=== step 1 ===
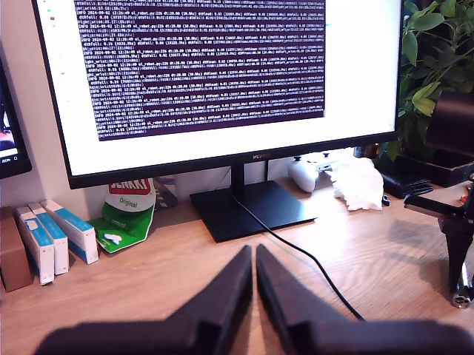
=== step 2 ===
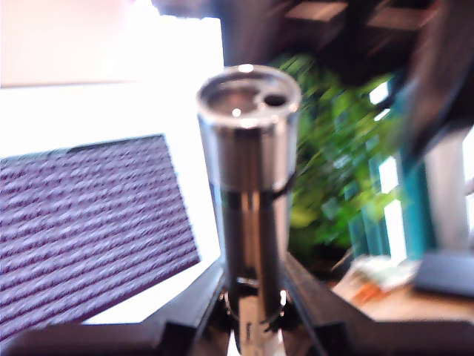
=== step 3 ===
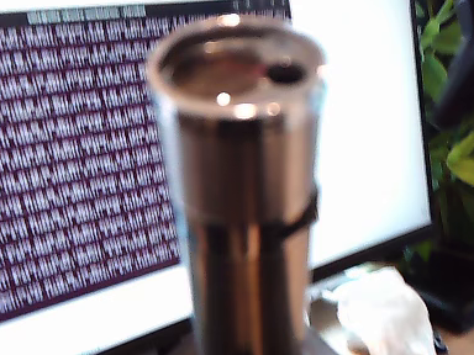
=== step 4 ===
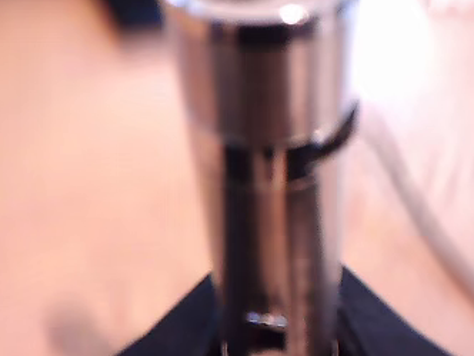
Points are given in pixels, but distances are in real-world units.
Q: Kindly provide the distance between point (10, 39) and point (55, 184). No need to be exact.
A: Approx. 118 mm
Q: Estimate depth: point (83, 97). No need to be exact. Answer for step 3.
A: Approx. 388 mm
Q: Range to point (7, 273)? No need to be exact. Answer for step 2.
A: Approx. 331 mm
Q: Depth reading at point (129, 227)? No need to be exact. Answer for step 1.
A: Approx. 541 mm
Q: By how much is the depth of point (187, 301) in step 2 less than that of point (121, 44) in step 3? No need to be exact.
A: 312 mm
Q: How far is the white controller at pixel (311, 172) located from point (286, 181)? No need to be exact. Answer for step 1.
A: Approx. 84 mm
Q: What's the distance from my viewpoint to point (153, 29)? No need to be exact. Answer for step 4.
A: Approx. 413 mm
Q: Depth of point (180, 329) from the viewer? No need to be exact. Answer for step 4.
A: Approx. 99 mm
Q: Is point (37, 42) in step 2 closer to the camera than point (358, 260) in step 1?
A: Yes
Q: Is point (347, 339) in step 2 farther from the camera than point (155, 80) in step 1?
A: No
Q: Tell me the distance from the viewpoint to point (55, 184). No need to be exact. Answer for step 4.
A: Approx. 321 mm
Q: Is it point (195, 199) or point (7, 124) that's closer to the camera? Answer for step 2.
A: Point (7, 124)
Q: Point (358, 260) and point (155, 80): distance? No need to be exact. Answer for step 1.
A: Approx. 372 mm
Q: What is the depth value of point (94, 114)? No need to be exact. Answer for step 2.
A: Approx. 399 mm
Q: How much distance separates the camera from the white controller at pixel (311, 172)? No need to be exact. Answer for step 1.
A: Approx. 675 mm
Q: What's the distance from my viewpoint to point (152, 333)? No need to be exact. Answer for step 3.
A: Approx. 426 mm
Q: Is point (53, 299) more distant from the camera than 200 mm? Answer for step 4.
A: Yes
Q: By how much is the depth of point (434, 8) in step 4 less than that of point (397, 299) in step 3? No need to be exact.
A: 99 mm
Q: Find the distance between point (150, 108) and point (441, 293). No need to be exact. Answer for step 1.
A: Approx. 436 mm
